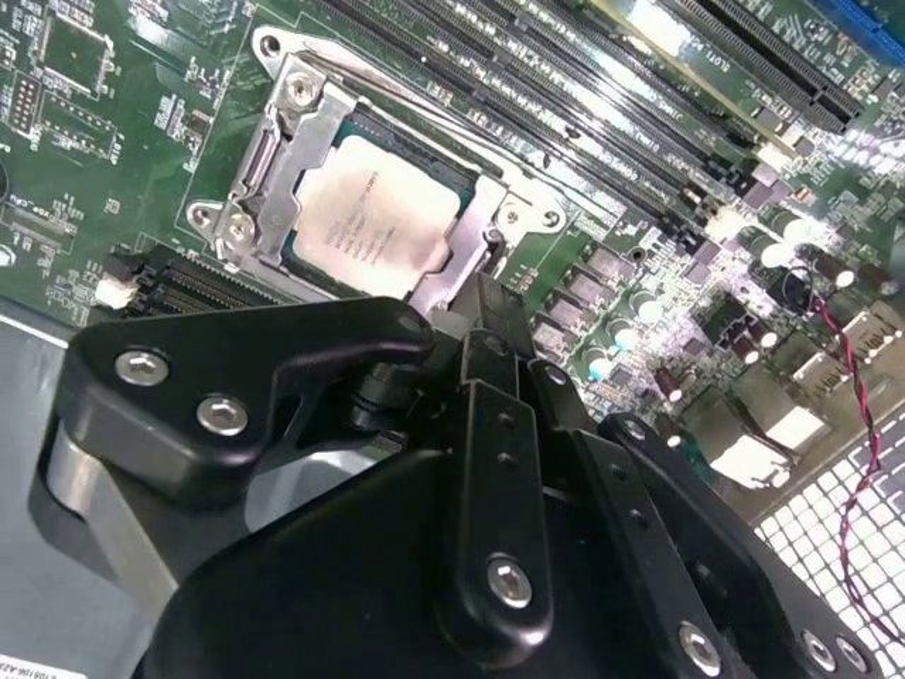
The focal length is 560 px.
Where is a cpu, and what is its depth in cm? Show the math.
Pixel: (379, 212)
Endpoints: (303, 182), (443, 260)
Size in pixels = sqrt((443 - 303)^2 + (260 - 182)^2) = 160 px
Physical size ≈ 4.8 cm
Distance = focal length * physical size / size in pixels = 560 * 4.8 / 160 = 16.8 cm
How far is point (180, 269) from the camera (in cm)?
18.2
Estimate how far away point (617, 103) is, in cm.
16.0
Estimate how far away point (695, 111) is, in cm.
16.2
